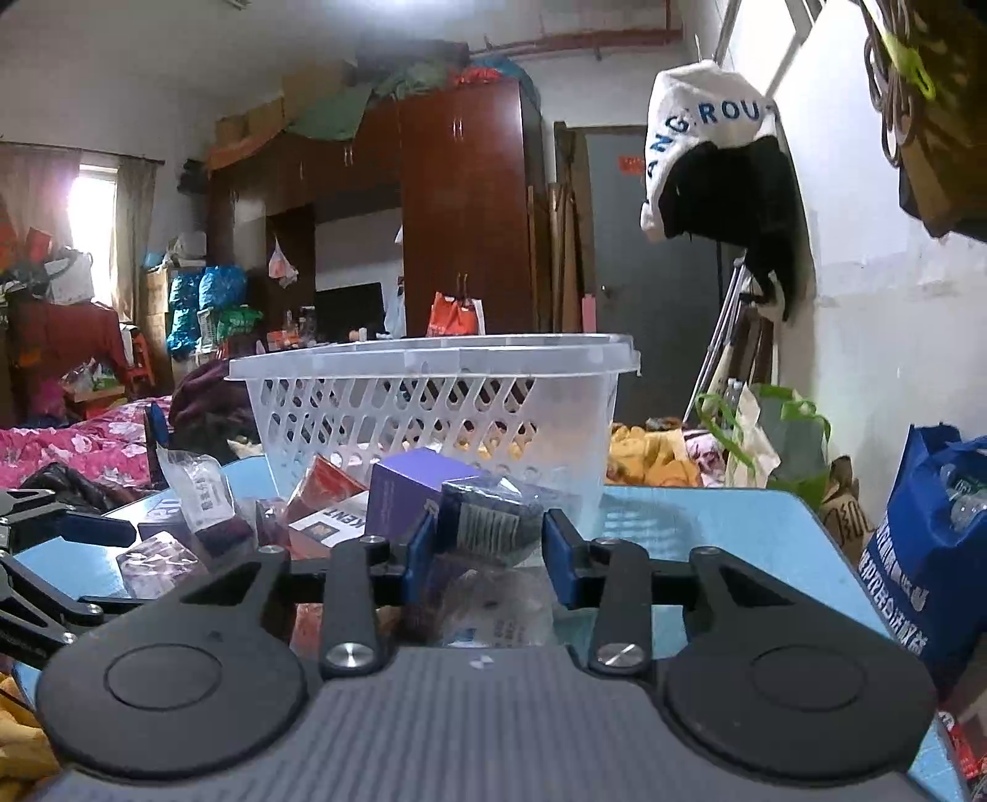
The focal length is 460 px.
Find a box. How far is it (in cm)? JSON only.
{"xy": [406, 483], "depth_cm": 15.4}
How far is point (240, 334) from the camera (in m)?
2.89
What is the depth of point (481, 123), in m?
2.30
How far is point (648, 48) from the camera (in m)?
2.31
